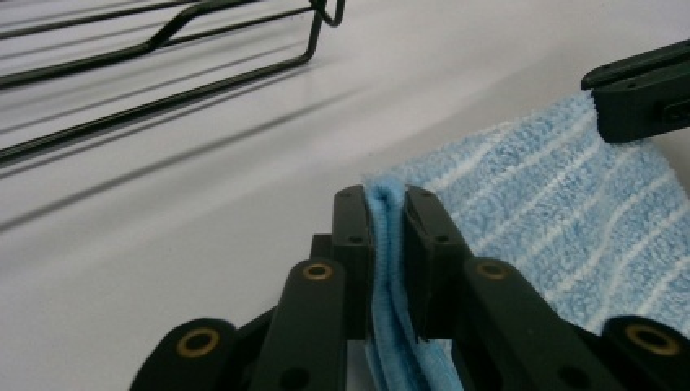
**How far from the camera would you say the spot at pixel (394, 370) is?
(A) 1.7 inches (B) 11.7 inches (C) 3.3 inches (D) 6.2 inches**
(C) 3.3 inches

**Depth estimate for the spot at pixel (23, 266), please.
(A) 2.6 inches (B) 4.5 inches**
(B) 4.5 inches

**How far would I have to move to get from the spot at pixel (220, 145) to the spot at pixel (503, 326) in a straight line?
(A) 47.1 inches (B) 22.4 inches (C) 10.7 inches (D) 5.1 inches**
(D) 5.1 inches

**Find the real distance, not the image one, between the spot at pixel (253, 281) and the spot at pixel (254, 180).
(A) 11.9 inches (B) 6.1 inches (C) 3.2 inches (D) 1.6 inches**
(D) 1.6 inches

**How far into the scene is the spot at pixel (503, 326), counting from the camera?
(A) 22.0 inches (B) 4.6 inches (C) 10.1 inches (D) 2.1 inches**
(D) 2.1 inches

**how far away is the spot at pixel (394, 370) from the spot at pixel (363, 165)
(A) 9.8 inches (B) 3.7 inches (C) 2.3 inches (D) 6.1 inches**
(B) 3.7 inches

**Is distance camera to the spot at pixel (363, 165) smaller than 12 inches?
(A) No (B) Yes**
(B) Yes

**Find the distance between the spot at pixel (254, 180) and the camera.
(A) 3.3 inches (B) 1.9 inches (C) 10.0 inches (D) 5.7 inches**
(D) 5.7 inches

